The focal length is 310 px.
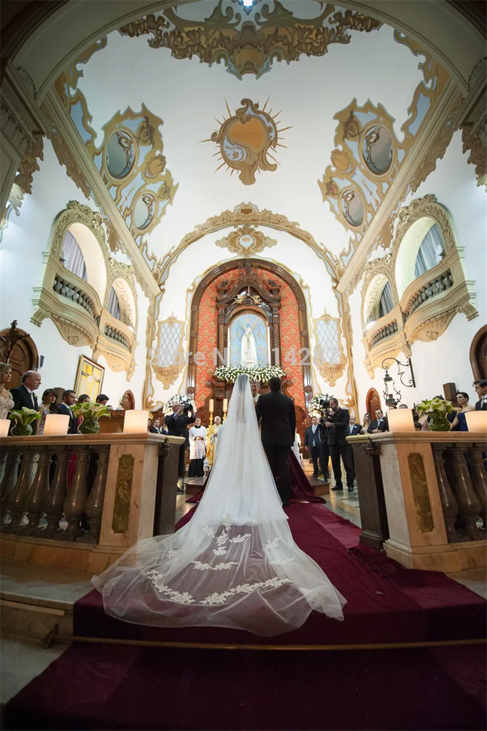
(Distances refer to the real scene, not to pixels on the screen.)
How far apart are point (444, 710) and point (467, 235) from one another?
659cm

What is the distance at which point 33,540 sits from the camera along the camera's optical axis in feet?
7.27

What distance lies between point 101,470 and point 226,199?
35.7ft

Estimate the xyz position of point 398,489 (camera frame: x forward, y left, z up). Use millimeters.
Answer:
(2107, -1061, -850)

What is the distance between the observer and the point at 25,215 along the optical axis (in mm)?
5301

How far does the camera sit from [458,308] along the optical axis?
226 inches

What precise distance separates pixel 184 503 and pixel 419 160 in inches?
335

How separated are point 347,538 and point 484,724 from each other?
1.63 m

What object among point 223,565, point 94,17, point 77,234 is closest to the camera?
point 223,565

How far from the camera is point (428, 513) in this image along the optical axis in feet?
6.73

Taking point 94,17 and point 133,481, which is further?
point 94,17

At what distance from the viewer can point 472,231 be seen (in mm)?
5422

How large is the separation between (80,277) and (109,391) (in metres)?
3.23

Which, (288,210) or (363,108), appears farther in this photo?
(288,210)

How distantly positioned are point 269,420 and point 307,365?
795 cm

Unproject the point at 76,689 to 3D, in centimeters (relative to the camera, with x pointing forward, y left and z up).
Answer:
(116, 63, -123)

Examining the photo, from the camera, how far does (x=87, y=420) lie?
2.71 metres

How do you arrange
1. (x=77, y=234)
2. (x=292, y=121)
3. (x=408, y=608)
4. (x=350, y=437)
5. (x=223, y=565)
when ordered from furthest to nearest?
(x=292, y=121) > (x=77, y=234) > (x=350, y=437) > (x=223, y=565) > (x=408, y=608)

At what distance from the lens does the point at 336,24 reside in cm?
656

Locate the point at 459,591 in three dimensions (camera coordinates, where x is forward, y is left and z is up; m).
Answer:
(1.63, -1.14, -1.20)

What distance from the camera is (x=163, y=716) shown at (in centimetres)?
107

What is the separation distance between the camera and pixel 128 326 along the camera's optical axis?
9469mm
